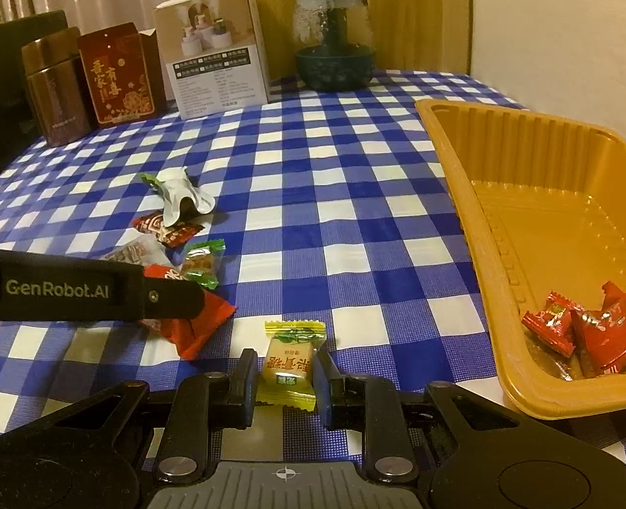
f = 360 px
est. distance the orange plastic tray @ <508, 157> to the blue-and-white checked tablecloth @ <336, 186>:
15.7 centimeters
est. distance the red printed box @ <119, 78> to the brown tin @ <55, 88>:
11.4 centimeters
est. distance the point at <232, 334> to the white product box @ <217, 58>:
41.3 centimeters
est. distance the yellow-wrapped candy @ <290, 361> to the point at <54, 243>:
27.1 centimeters
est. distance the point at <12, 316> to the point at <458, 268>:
22.4 centimeters
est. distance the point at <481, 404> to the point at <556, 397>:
3.2 centimeters
